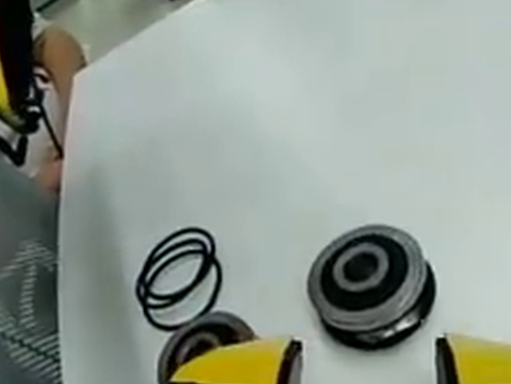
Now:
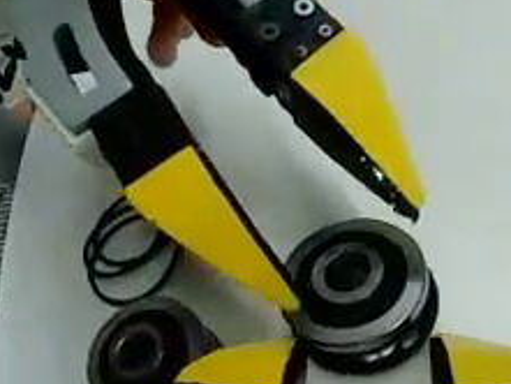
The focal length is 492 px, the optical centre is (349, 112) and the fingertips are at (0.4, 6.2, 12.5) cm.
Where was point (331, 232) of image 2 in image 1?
[349, 240]
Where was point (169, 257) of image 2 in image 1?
[213, 282]
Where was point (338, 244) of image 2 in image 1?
[354, 246]
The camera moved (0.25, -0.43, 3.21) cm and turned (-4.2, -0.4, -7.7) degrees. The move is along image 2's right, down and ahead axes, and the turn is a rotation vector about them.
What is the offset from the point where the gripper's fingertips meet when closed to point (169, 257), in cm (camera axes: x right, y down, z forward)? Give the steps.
Same point in image 1: (213, 282)
Lens distortion: large, but it mostly cancels out here
Corrected for the turn = (213, 282) rotated by (4.2, 0.4, 7.7) degrees = (201, 223)
Shift in y = 223 - 257 = -34 px
Pixels from centre = 223 - 112 = 111 px
Depth = (focal length * move down - pixels from centre * move ahead) / shift = (492 * (-0.43) - 111 * 3.21) / (-34) = (-211.56 - 356.31) / (-34) = -567.87 / (-34) = 16.7 cm
Right of the camera: about -6.6 cm
Down from the camera: about 5.4 cm
From the fingertips = (right, down, depth) - fingertips = (-6.6, 5.4, 16.7) - (0.4, 6.2, 12.5) = (-7.0, -0.8, 4.2) cm
Between the fingers? no
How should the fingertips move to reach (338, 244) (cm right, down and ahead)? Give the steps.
Same point in image 1: (354, 246)
Lens distortion: small
Corrected for the turn = (354, 246) rotated by (4.2, 0.4, 7.7) degrees = (342, 208)
Shift in y = 208 - 244 = -36 px
Pixels from centre = 208 - 112 = 96 px
Depth = (focal length * move down - pixels from centre * move ahead) / shift = (492 * (-0.43) - 96 * 3.21) / (-36) = (-211.56 - 308.16) / (-36) = -519.72 / (-36) = 14.4 cm
Right of the camera = (x - centre x) * depth / focal length = (338 - 349) * 14.4 / 492 = -0.3 cm
Down from the camera = (y - centre y) * depth / focal length = (244 - 112) * 14.4 / 492 = 3.9 cm
From the fingertips = (right, down, depth) - fingertips = (-0.3, 3.9, 14.4) - (0.4, 6.2, 12.5) = (-0.7, -2.3, 1.9) cm
Between the fingers? no
